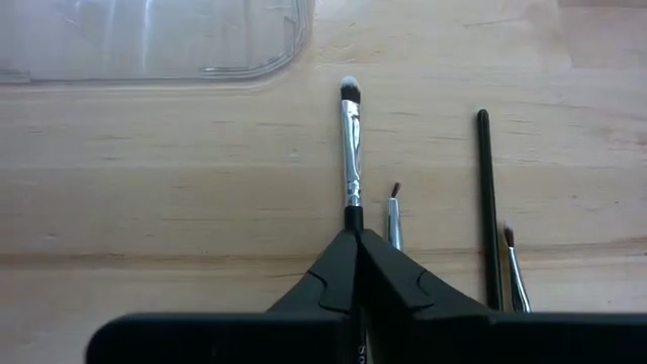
**Using the camera on the wrist, should the hand be nudged up or down to point right at the thin brush at [520, 296]?
A: up
B: down**
B

**What side-to-side motion aligns the claw with the thin brush at [520, 296]?
A: 5.5 centimeters left
B: 5.5 centimeters right**
B

**What depth does the camera see the thin brush at [520, 296] at?
A: 10.9 centimeters
B: 7.3 centimeters**
A

